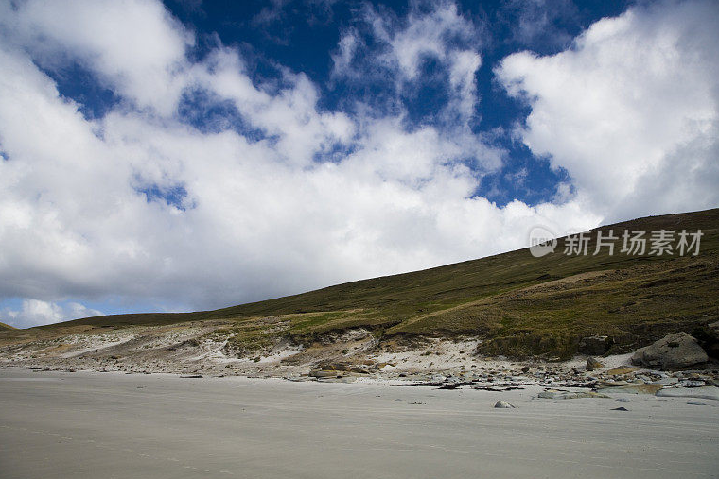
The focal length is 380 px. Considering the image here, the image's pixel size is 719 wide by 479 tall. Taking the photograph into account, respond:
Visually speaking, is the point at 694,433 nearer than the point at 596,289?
Yes

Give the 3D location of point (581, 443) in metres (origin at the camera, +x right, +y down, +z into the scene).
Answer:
(3.39, 3.13, 5.79)

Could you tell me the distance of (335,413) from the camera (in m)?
9.80

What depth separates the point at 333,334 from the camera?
41.5 m

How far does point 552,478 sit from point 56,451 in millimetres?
6468

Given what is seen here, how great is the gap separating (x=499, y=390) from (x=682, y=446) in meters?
8.73

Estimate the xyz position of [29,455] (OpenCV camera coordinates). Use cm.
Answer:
(-435, 287, 502)

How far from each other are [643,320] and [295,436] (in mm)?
26059

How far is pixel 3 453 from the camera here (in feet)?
17.0

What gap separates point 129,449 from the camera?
5439 millimetres

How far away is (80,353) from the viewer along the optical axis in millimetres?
59457

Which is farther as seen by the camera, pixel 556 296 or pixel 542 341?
pixel 556 296

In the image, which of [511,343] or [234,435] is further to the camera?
[511,343]

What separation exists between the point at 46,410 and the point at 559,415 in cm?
1279

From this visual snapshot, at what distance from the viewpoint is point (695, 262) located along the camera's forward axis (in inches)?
1509

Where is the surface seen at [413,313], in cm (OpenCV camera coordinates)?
(696, 950, 4865)

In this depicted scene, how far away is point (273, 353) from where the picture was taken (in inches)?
1583

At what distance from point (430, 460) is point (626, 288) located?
39.1 meters

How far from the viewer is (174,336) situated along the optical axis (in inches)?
2285

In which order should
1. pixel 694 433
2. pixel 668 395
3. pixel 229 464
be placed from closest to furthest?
1. pixel 229 464
2. pixel 694 433
3. pixel 668 395

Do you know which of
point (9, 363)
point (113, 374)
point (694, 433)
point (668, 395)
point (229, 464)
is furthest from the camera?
point (9, 363)

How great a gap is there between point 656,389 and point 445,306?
135 feet

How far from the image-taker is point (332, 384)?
728 inches
